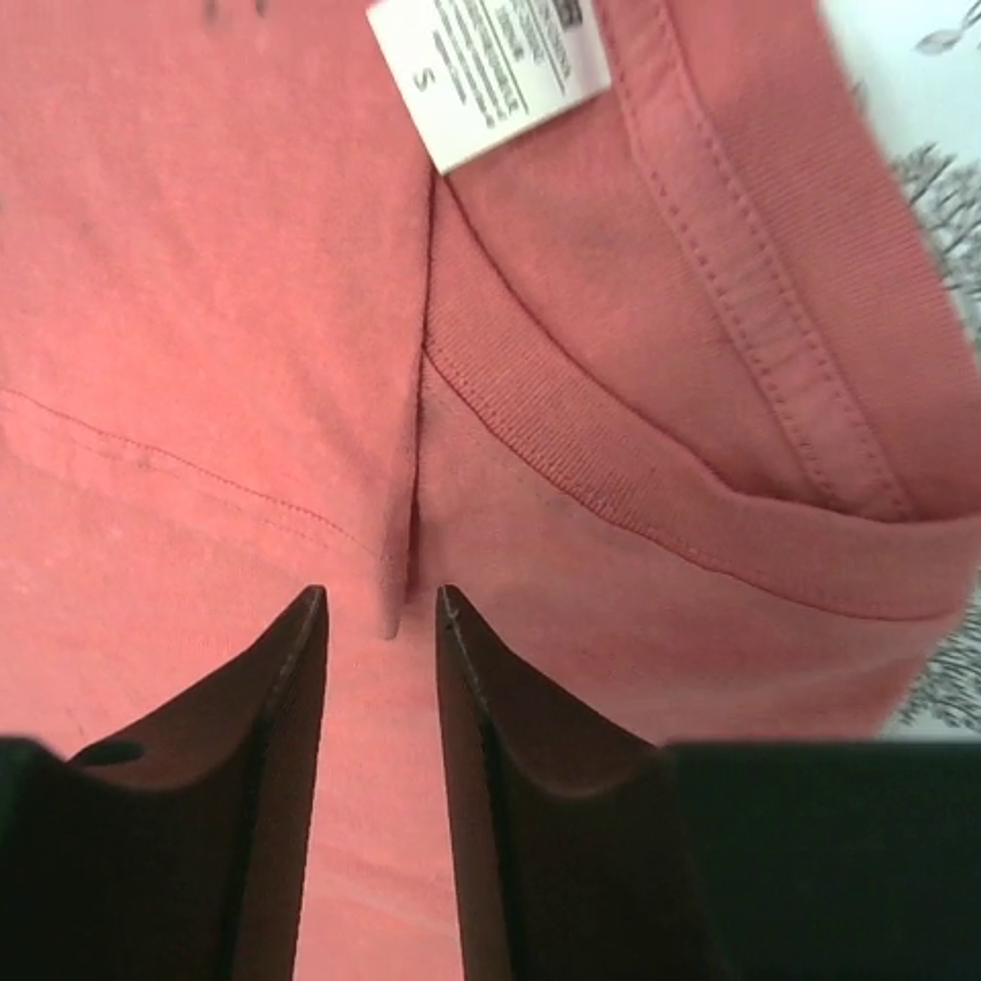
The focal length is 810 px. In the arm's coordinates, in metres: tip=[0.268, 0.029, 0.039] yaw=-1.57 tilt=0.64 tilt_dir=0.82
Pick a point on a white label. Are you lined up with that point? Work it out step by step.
White label: at (483, 70)
Where the gripper would land, going straight down: (449, 532)
Error right in the image ≈ 0.010 m
Error up in the image ≈ 0.088 m
Image right, in the arm's axes = (cos(yaw), sin(yaw)) = (cos(-1.57), sin(-1.57)) = (0.001, -1.000)
Image up, in the arm's axes = (-sin(yaw), cos(yaw)) = (1.000, 0.001)
Move = error right · image right + error up · image up = 0.010 · (0.001, -1.000) + 0.088 · (1.000, 0.001) = (0.088, -0.010) m
New position = tip + move = (0.268, 0.029) + (0.088, -0.010) = (0.356, 0.019) m
Distance to move = √(0.088² + (-0.010)²) = 0.089 m
Lined up (within 0.02 m)? 0.089 ≥ 0.02, so no
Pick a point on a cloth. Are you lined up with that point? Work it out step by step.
Cloth: at (587, 379)
Where the gripper would land, going straight down: (449, 532)
Error right in the image ≈ 0.026 m
Error up in the image ≈ 0.038 m
Image right, in the arm's axes = (cos(yaw), sin(yaw)) = (cos(-1.57), sin(-1.57)) = (0.001, -1.000)
Image up, in the arm's axes = (-sin(yaw), cos(yaw)) = (1.000, 0.001)
Move = error right · image right + error up · image up = 0.026 · (0.001, -1.000) + 0.038 · (1.000, 0.001) = (0.038, -0.026) m
New position = tip + move = (0.268, 0.029) + (0.038, -0.026) = (0.306, 0.003) m
Distance to move = √(0.038² + (-0.026)²) = 0.046 m
Lined up (within 0.02 m)? 0.046 ≥ 0.02, so no
